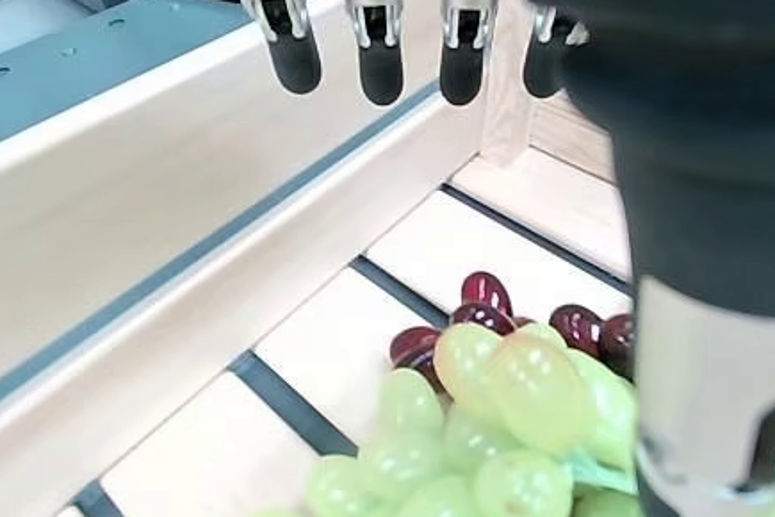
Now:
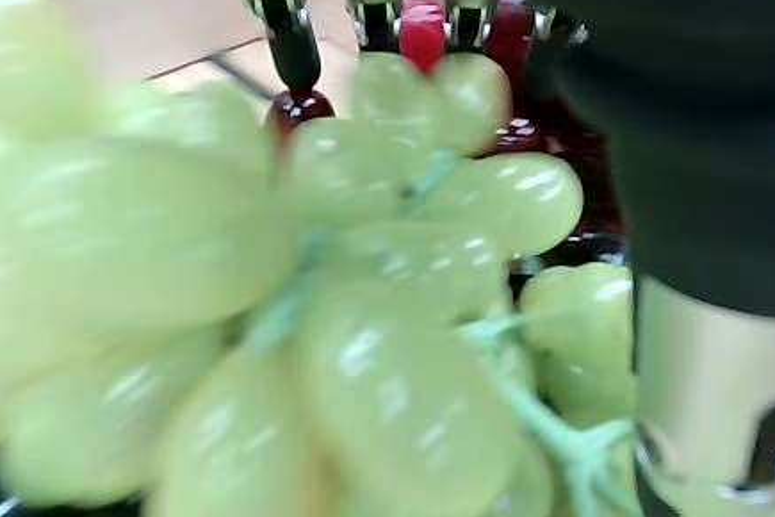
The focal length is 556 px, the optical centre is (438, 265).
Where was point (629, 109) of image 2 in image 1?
on the gripper
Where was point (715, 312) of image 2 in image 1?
on the gripper
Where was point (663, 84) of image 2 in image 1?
on the gripper
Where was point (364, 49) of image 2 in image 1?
on the gripper
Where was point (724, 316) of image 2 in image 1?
on the gripper
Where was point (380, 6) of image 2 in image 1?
on the gripper
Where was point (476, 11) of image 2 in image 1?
on the gripper
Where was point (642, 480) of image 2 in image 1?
on the gripper
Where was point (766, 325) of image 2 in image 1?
on the gripper
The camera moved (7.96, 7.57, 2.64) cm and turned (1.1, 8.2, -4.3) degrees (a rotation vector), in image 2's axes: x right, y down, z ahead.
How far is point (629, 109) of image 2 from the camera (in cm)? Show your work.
Same point in image 1: it moves with the camera, so can't triangulate
Depth by eye ≈ 5.5 cm
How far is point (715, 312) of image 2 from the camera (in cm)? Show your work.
Same point in image 1: it moves with the camera, so can't triangulate
Depth by eye ≈ 6.2 cm
